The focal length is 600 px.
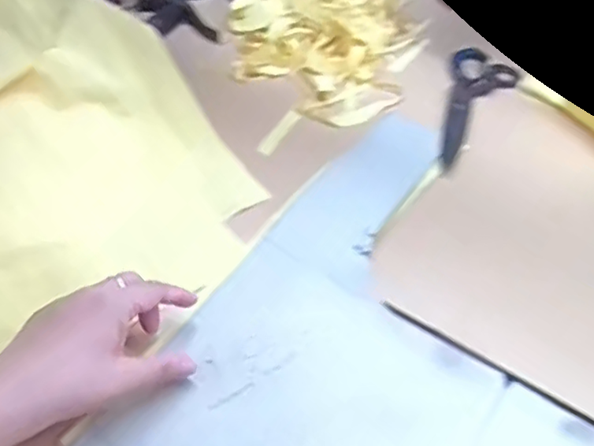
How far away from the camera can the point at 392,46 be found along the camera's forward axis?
28.63 inches

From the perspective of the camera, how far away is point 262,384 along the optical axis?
1.426 feet

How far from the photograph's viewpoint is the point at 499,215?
1.844ft

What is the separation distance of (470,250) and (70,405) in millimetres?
348

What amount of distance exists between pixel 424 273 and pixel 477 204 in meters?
0.104

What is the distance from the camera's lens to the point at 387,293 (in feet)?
1.614

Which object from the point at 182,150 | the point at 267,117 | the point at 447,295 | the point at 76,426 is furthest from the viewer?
the point at 267,117

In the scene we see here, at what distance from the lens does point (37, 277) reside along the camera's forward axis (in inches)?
17.71

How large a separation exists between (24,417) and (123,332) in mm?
75

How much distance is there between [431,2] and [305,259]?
0.494 meters

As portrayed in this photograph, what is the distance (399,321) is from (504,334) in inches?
3.47

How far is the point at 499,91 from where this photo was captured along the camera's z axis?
0.675m

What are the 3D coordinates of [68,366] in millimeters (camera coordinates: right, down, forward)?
(-139, 87, 365)

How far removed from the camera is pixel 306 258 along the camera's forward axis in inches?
19.91

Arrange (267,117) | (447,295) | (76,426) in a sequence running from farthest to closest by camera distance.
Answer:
(267,117) > (447,295) > (76,426)

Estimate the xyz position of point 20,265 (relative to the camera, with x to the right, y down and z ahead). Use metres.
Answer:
(-0.206, 0.032, 0.446)

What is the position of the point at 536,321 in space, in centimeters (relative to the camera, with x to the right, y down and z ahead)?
(19.8, 8.1, 49.8)

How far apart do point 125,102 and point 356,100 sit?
0.818ft

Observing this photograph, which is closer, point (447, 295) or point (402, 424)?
point (402, 424)

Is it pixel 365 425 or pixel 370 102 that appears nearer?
pixel 365 425

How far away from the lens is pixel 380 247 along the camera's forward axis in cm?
51.6

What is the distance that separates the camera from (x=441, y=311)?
490 mm
